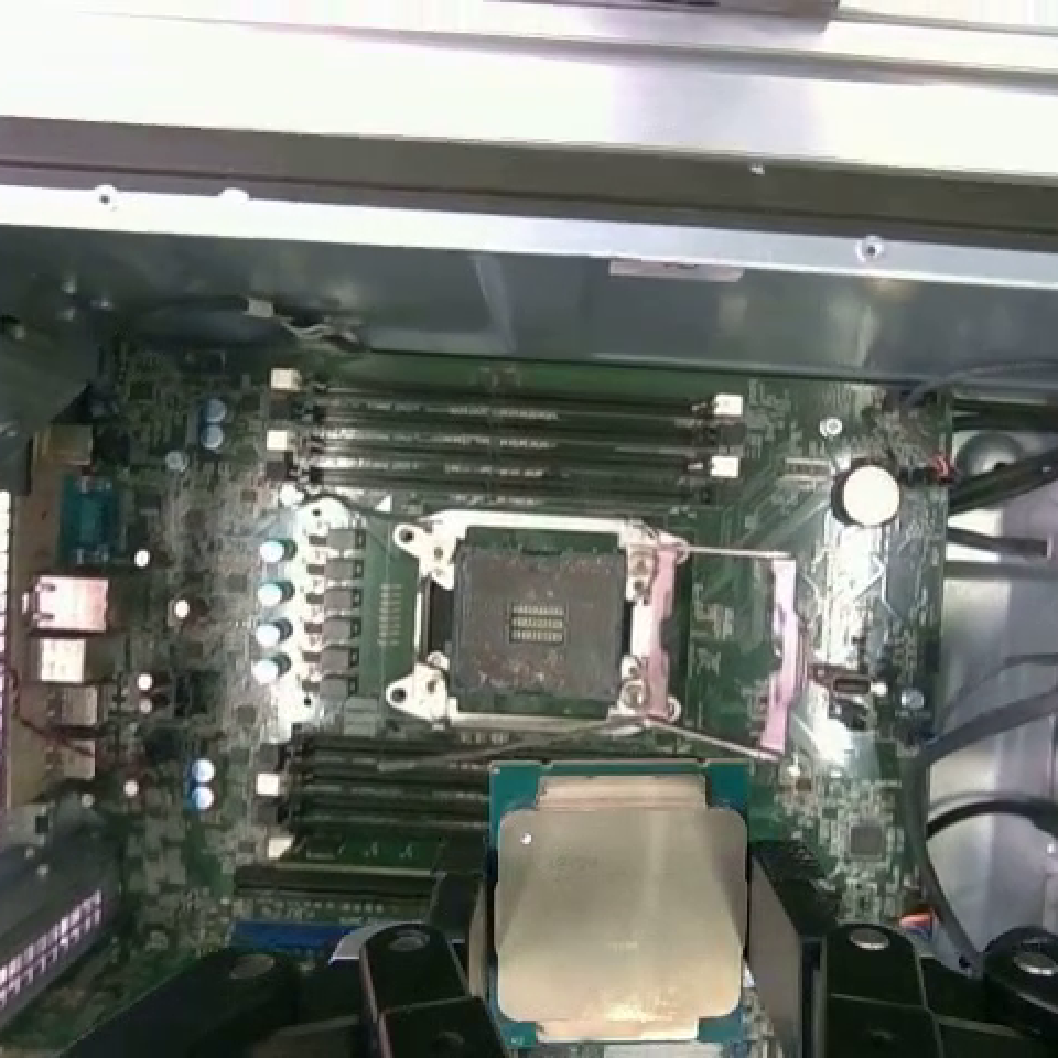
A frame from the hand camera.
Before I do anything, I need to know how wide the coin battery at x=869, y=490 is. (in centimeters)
Just about 2.4 centimeters.

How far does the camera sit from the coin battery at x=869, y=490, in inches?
The camera is 12.0 inches from the coin battery at x=869, y=490.

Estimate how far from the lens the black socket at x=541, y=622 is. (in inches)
It's 12.0 inches away.

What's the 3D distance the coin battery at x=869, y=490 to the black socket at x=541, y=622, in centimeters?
~12.4 centimeters

